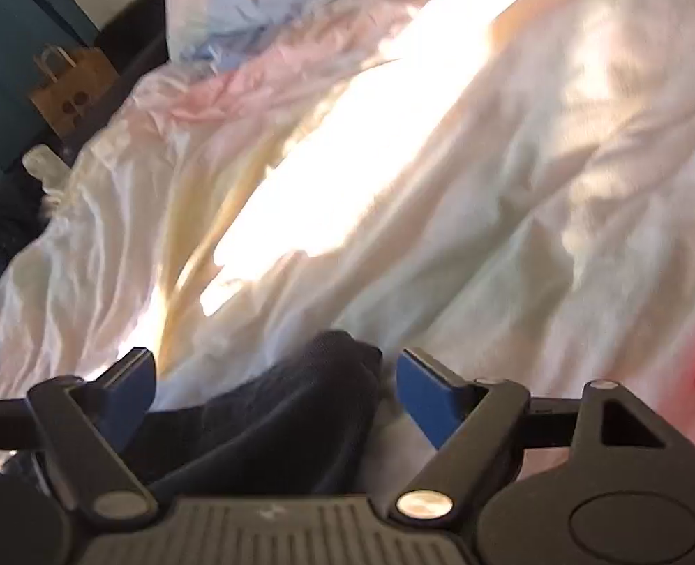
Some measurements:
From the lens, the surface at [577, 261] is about 22.4 centimetres away.
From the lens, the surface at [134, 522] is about 5.4 centimetres away.
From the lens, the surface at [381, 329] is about 27.7 centimetres away.
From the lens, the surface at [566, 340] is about 20.6 centimetres away.
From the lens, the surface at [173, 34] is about 88.2 centimetres away.
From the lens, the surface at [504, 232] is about 26.6 centimetres away.
